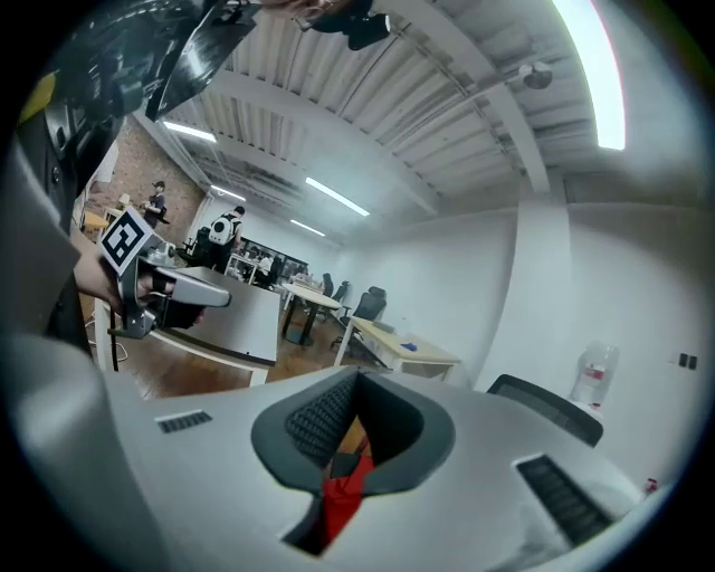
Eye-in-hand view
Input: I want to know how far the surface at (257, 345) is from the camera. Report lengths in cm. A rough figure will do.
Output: About 58 centimetres
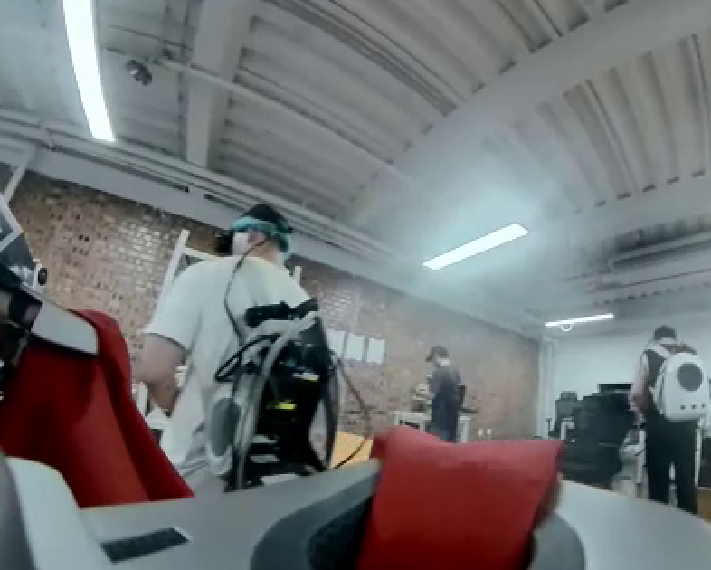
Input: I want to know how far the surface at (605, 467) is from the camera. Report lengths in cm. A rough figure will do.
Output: About 137 centimetres
